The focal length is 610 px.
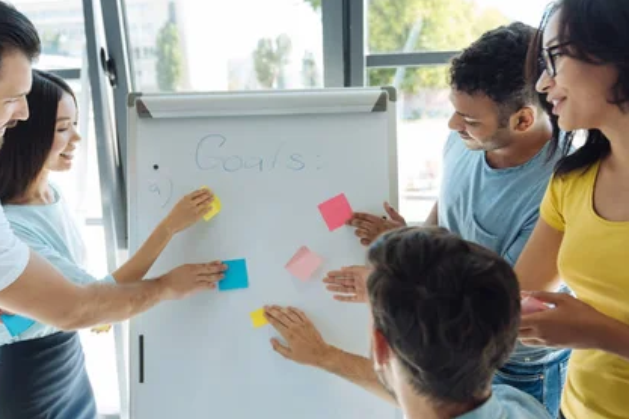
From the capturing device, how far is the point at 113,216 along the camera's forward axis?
249cm

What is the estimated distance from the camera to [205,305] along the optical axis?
1.59 m

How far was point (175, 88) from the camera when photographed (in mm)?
2482

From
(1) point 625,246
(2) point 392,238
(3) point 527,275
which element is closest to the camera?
(2) point 392,238

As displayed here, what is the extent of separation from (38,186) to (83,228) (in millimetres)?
1034

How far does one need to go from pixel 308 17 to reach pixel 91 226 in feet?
4.33

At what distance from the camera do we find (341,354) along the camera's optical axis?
151 centimetres

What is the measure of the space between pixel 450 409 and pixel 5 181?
131 centimetres

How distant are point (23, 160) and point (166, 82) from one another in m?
0.96

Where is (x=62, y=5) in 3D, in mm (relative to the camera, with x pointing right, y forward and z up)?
(-999, 2386, 810)

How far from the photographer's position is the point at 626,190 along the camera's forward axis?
1.11 metres

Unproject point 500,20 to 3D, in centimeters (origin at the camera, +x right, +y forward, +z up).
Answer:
(67, 229, 69)

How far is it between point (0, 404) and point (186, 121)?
35.8 inches

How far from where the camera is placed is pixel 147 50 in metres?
2.41

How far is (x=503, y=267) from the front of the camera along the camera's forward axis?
82cm

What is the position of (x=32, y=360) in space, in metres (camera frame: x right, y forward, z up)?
(-0.77, 1.61, -0.41)

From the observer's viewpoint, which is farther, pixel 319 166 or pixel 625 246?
pixel 319 166

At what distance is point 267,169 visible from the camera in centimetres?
162

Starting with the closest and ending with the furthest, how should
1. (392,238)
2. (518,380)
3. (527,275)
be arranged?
1. (392,238)
2. (527,275)
3. (518,380)

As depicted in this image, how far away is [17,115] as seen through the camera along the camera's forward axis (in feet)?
4.25

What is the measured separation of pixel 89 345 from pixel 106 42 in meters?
1.49

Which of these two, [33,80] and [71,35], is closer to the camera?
[33,80]
